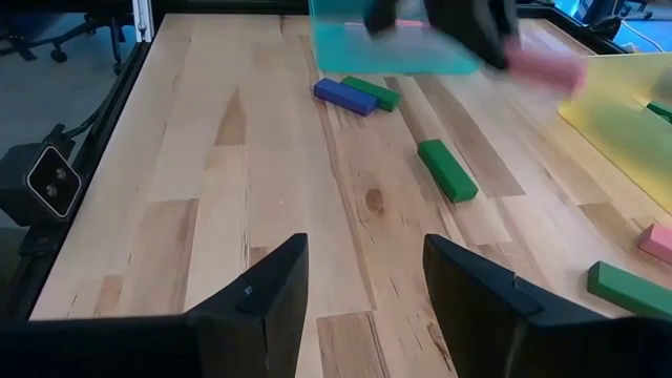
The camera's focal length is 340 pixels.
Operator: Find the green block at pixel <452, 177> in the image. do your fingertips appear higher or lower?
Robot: lower
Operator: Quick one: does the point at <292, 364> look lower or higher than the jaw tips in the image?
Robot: lower
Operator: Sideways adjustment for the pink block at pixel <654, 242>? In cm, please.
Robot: right 25.4 centimeters
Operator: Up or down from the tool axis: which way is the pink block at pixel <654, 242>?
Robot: down
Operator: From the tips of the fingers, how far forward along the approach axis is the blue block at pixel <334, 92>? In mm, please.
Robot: 323 millimeters
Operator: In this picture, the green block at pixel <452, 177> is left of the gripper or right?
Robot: right
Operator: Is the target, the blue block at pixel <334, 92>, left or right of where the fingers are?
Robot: left
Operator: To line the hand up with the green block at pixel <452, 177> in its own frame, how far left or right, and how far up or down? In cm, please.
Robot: right 9.2 centimeters / down 4.8 centimeters
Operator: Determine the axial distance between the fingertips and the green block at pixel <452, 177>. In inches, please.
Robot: 8.3 inches
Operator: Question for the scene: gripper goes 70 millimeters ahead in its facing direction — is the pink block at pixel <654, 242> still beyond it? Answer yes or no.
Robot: yes
